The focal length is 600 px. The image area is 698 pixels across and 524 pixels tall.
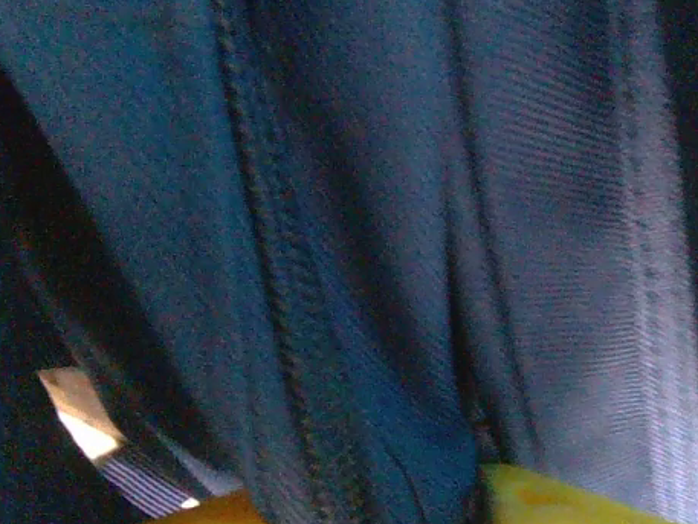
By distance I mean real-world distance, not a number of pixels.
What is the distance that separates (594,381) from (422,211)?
1.61 inches

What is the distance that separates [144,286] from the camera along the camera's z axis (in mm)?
72

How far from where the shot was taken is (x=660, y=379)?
0.089 metres

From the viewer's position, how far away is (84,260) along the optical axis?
0.076 m

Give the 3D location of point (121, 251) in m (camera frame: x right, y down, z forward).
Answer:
(-0.026, -0.001, 0.071)

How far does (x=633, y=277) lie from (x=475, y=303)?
0.98 inches

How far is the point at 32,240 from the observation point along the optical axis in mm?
77

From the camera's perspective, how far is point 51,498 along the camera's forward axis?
0.250ft

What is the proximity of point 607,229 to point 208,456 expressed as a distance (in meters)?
0.064

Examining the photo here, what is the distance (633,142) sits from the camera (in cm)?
7.7

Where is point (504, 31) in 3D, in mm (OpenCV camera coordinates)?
(19, -28, 70)

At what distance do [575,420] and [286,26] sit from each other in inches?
2.77

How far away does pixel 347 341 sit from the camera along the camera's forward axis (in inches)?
2.86

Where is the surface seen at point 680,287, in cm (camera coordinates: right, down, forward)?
(4.9, 0.4, 8.4)

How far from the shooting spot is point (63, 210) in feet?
0.241

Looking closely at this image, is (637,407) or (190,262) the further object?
(637,407)

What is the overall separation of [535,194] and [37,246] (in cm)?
6.5

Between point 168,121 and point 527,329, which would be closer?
point 168,121

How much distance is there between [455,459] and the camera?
79 mm

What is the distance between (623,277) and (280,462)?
0.055 meters

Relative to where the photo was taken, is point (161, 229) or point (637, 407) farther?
point (637, 407)
